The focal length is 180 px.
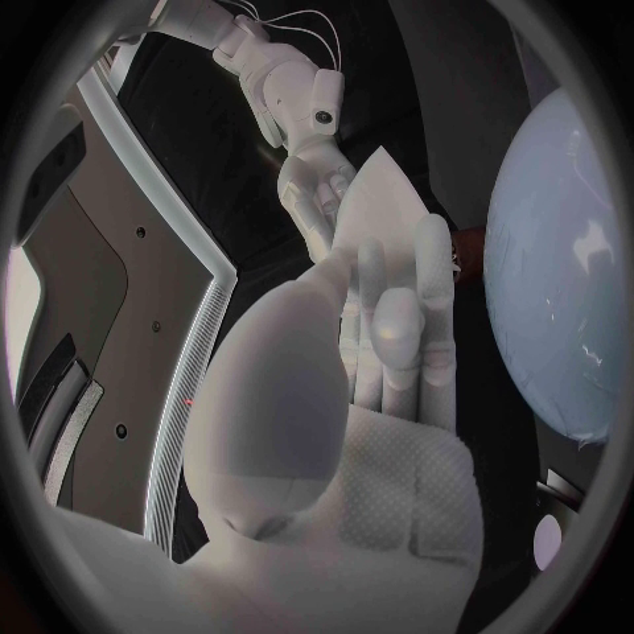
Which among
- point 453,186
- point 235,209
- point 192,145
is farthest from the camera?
point 235,209

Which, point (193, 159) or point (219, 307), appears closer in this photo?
point (193, 159)

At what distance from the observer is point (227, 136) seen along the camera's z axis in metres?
0.771

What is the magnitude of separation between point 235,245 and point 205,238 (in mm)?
266

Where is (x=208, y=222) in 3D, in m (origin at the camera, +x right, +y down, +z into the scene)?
(-0.904, -0.624, 1.226)

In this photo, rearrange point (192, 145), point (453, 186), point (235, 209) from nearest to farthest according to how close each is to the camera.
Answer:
point (453, 186)
point (192, 145)
point (235, 209)

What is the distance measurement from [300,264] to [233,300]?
2.278ft

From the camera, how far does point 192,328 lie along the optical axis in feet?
3.780

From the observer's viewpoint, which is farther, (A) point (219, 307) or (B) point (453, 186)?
(A) point (219, 307)

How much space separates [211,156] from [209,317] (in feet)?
3.136

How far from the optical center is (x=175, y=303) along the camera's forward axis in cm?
104.0

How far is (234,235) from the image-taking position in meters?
1.316

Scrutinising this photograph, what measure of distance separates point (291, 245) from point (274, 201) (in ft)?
0.966

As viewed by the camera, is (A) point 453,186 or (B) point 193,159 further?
(B) point 193,159

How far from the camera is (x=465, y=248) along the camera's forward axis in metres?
0.256

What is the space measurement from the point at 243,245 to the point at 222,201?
35.0 cm

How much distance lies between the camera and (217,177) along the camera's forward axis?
95.7 centimetres

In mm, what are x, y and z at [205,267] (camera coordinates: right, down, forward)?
(-921, -328, 1269)

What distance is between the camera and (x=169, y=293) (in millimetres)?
1007

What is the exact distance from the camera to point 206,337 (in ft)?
4.135

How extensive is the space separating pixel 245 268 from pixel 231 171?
733 millimetres

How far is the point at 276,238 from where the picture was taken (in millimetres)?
1314

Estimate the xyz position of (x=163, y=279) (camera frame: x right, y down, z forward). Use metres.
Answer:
(-1.085, -0.215, 0.963)
